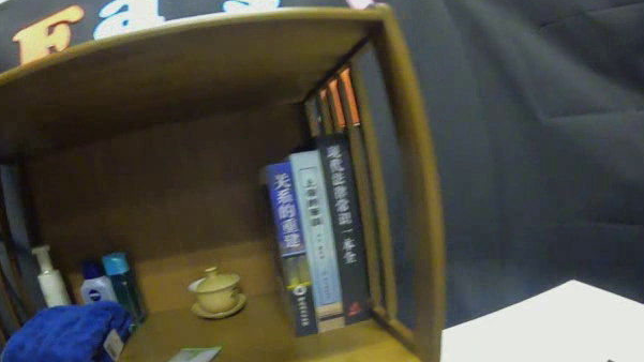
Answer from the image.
**Compare the depth of the saucer @ 223,314 and the blue towel @ 65,341; which is closer to the camera?
A. the saucer
B. the blue towel**
B

**At what distance from the camera does point 508,96 appear?
A. 503 mm
B. 1091 mm**
B

**Work out which of the white table @ 545,351 and point 376,194 is closer to the camera.
A. the white table @ 545,351
B. point 376,194**
B

**In this picture, how far from the camera is point 148,350?
A. 392 mm
B. 231 mm
C. 136 mm
D. 665 mm**
A

**Which of these two is further from the camera: point 201,266, point 383,332?
A. point 383,332
B. point 201,266**
B

**Please report the distance between the lens and point 56,168.
A. 2025 mm
B. 528 mm
C. 1034 mm
D. 270 mm**
B

**Find the depth of point 201,135.
A. 609 mm
B. 1692 mm
C. 1015 mm**
A

